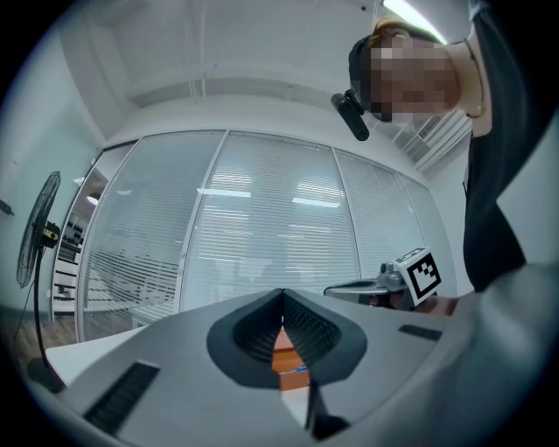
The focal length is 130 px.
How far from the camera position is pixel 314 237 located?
2.660ft

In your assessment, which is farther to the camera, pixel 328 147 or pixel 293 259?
pixel 328 147

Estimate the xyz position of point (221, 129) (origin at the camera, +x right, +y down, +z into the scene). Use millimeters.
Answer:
(-552, -904, 1037)

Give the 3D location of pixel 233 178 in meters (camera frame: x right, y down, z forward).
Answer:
(-0.332, -0.326, 0.884)

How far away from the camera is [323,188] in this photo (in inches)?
38.35

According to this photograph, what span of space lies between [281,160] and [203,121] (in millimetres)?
1019

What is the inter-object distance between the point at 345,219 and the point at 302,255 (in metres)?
0.435

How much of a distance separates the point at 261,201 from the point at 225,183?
293 mm

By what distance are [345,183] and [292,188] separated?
503mm

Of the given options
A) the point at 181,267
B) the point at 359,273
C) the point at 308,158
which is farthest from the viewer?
the point at 308,158

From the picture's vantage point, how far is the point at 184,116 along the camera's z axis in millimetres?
1087

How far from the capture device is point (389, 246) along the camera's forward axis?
882mm

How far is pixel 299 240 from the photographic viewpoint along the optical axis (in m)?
0.788

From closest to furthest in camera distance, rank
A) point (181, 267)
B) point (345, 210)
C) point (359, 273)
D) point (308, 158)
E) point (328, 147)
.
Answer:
1. point (181, 267)
2. point (359, 273)
3. point (345, 210)
4. point (308, 158)
5. point (328, 147)

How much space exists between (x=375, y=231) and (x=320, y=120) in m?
1.571

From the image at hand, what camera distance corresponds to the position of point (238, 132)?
107.1 centimetres

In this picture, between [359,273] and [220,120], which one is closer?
[359,273]

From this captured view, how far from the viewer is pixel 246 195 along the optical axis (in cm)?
84.8

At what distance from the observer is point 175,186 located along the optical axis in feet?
2.546

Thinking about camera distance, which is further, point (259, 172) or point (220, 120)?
point (220, 120)

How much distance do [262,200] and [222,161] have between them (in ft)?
1.572

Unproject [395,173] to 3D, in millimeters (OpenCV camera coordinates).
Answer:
(1545, -660, 1347)

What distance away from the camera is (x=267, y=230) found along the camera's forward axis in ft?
2.566
